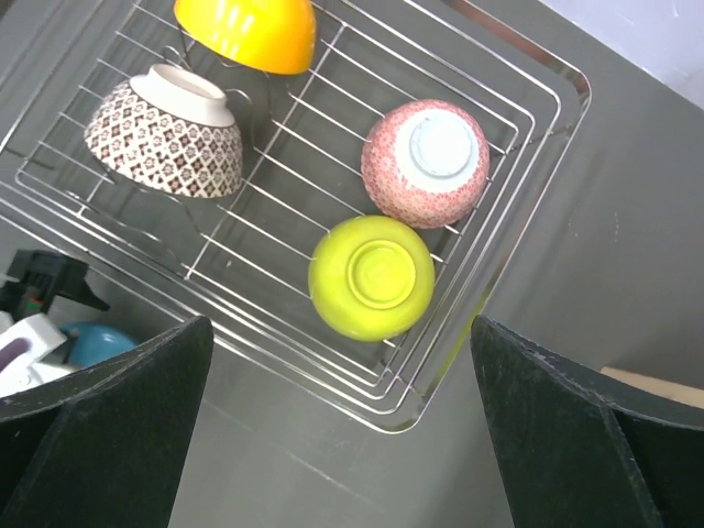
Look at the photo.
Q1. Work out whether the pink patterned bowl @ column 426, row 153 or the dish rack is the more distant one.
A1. the dish rack

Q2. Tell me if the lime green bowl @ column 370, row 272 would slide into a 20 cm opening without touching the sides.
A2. yep

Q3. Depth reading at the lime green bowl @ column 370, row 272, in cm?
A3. about 33.0 cm

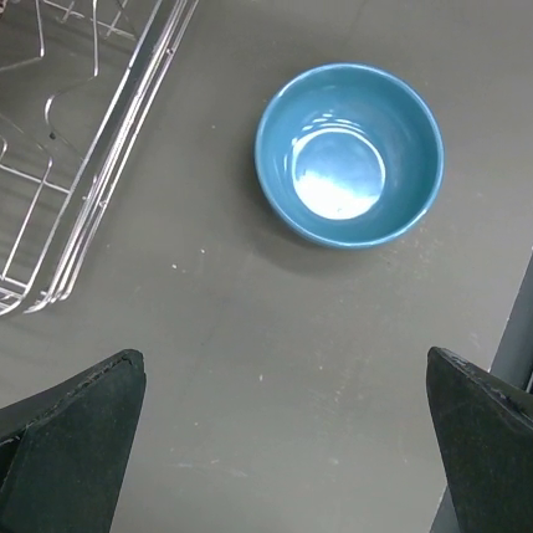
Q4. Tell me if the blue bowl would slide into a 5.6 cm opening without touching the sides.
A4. nope

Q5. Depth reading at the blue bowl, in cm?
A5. about 32.9 cm

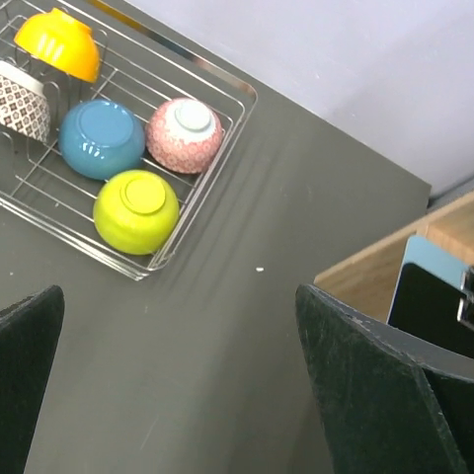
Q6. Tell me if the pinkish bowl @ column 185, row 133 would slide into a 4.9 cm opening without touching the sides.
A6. nope

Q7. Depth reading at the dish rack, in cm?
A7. about 51.6 cm

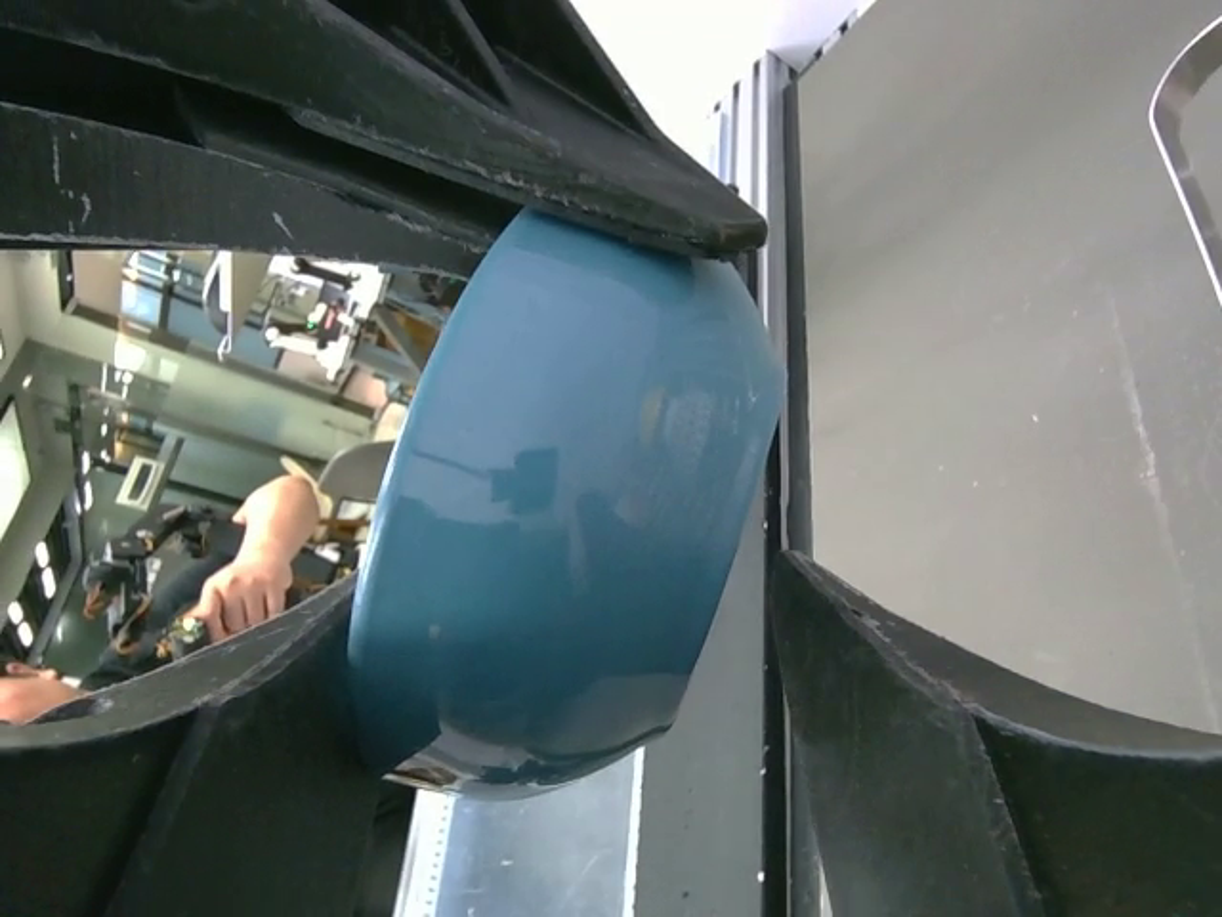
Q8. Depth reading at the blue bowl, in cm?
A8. about 9.5 cm

